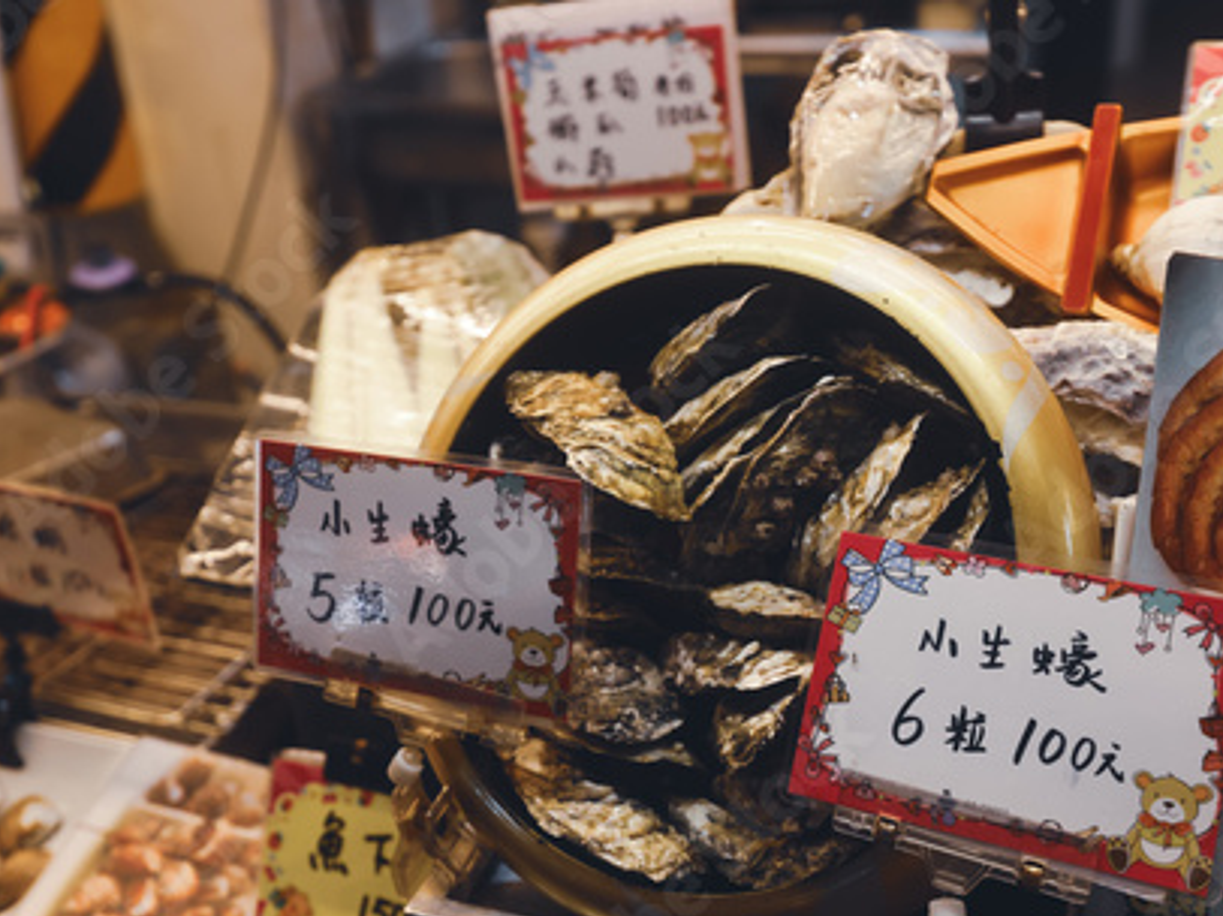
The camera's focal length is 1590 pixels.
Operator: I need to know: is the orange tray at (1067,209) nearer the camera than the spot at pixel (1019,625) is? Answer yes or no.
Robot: no
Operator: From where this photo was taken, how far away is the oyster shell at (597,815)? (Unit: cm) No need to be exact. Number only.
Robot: 76
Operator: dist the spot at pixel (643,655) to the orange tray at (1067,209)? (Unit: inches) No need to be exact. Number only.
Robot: 13
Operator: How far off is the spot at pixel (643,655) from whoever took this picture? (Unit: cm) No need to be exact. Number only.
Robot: 77
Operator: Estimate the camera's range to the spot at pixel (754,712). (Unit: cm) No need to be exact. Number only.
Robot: 72
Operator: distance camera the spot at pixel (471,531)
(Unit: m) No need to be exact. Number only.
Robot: 0.76
